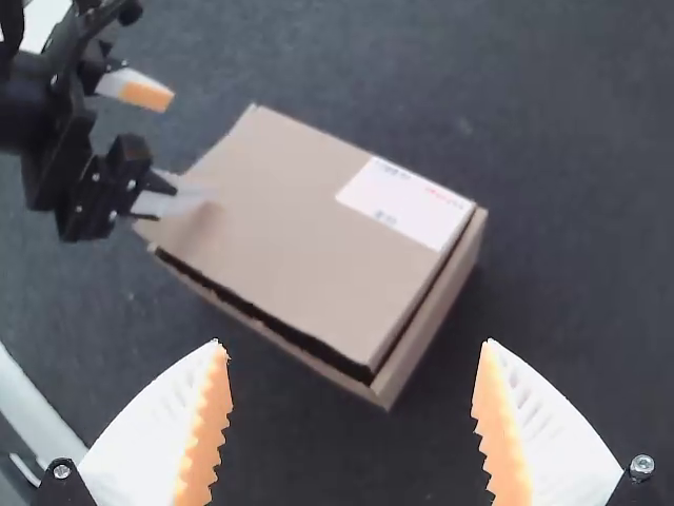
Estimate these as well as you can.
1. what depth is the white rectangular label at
~337 mm.
